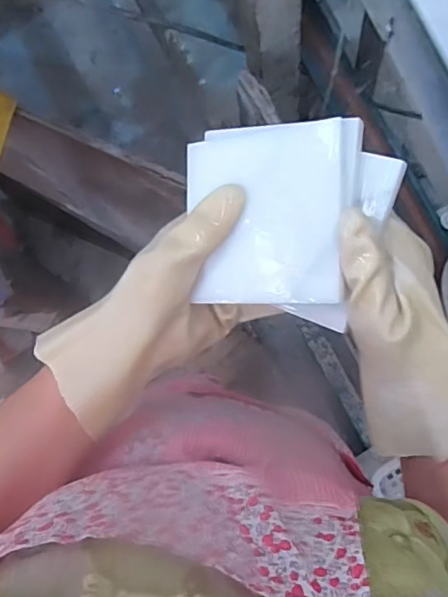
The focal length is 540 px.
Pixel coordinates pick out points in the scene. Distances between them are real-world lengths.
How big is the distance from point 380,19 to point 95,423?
528 mm

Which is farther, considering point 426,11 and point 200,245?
point 426,11

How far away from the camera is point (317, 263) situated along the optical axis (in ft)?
1.015

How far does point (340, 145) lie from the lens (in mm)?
294

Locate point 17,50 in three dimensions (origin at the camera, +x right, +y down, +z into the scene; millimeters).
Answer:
(-494, -592, 1318)

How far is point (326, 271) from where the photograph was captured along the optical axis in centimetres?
30.8

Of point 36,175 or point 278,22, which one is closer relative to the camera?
point 278,22

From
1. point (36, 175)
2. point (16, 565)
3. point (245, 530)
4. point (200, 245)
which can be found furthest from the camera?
point (36, 175)

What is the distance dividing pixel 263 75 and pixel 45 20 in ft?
2.564

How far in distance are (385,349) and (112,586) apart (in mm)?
191

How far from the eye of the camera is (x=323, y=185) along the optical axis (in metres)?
0.302

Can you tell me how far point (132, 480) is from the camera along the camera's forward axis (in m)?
0.237

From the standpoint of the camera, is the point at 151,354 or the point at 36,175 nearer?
the point at 151,354

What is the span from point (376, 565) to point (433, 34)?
51.9cm

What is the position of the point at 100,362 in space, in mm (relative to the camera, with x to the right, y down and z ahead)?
(-74, 39, 320)

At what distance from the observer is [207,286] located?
13.26 inches

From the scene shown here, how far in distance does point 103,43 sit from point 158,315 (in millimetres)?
1183

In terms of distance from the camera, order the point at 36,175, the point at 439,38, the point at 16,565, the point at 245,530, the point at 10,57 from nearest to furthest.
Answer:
the point at 16,565, the point at 245,530, the point at 439,38, the point at 36,175, the point at 10,57

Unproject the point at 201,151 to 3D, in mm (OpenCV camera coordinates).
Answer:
(-14, -91, 337)

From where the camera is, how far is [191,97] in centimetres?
117.8

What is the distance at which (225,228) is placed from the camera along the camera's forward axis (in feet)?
1.054

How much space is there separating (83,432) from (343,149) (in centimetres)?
22.4

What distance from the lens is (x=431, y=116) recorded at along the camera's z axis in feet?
1.917
